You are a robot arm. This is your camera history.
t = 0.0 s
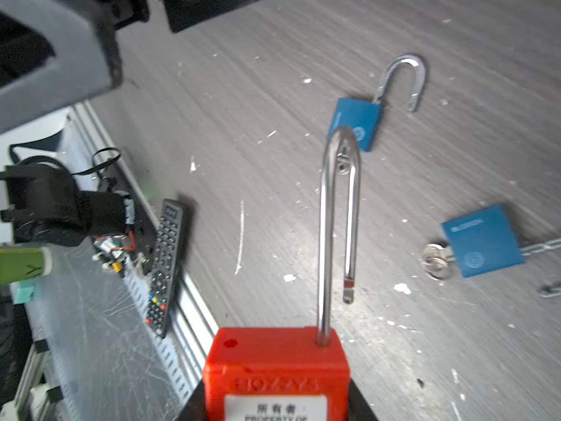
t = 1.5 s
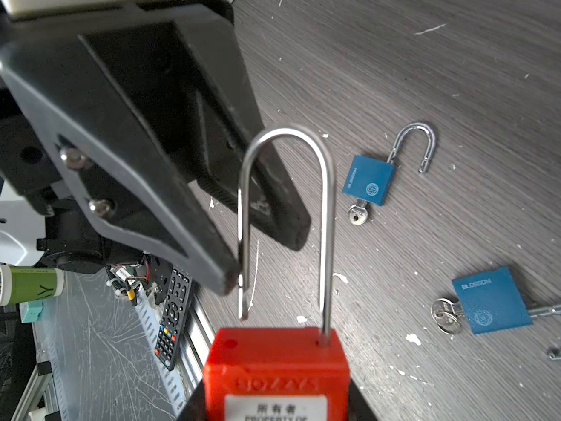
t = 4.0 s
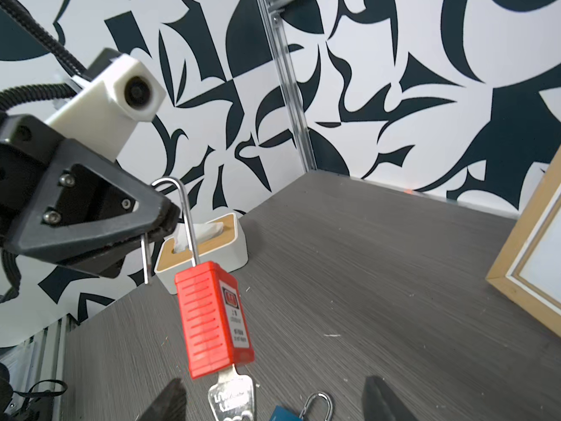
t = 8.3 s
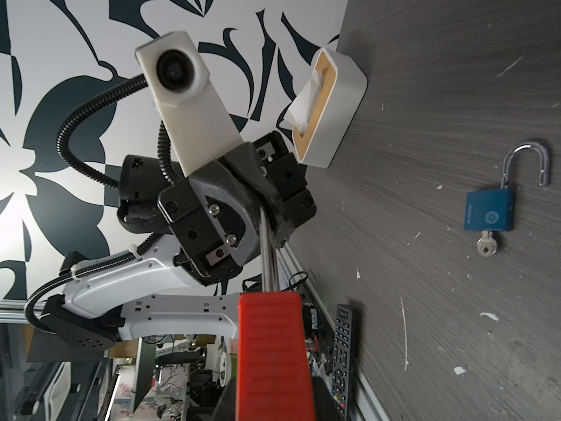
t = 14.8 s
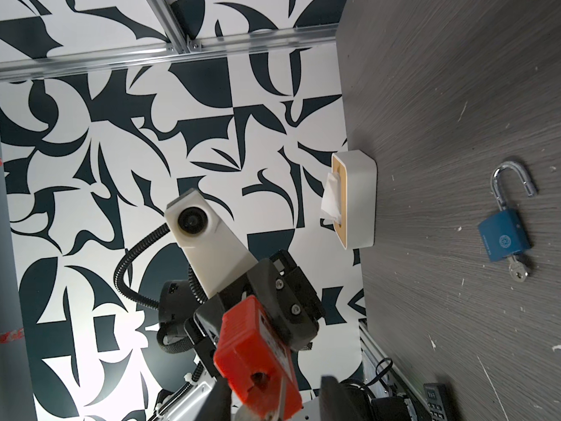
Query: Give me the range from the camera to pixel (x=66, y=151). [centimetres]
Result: Roughly 79.0 centimetres from the viewpoint.
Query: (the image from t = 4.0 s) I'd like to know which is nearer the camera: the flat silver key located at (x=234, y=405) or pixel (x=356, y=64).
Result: Looks like the flat silver key located at (x=234, y=405).
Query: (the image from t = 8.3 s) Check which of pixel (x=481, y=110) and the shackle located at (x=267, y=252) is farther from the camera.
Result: Pixel (x=481, y=110), I'd say.
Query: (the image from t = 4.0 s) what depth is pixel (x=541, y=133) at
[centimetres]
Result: 42.5 centimetres, roughly.
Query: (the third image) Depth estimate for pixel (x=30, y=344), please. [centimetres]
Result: Maybe 58.2 centimetres.
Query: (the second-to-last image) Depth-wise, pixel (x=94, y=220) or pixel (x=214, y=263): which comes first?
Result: Pixel (x=214, y=263), by the look of it.
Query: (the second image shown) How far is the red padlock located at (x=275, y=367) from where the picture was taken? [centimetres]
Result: Around 7.1 centimetres.
